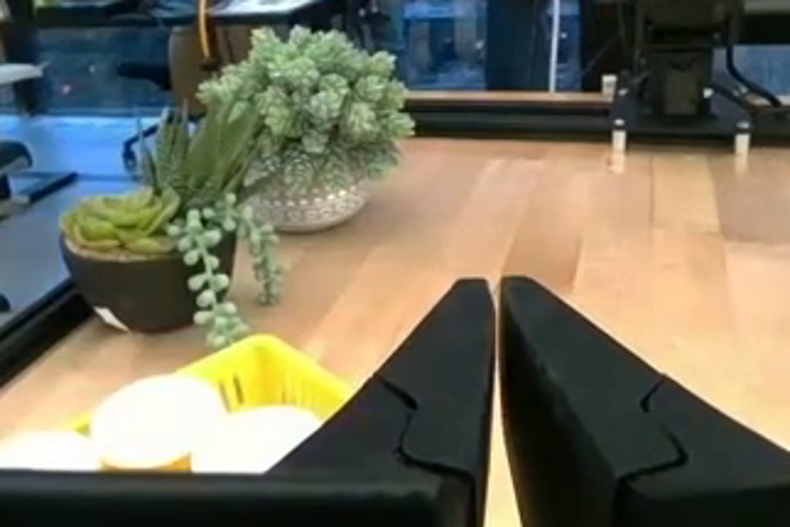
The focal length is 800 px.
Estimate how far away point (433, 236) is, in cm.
57.3
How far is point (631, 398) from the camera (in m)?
0.070
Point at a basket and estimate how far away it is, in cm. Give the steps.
Pixel: (261, 373)
Edges: (188, 367), (344, 383)
Size in the image = √((344 - 188)² + (383 - 367)²) = 157 px
Physical size ≈ 6.4 cm
Depth = focal length × physical size / size in the image = 800 × 6.4 / 157 = 32.6 cm
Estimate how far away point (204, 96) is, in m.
0.554
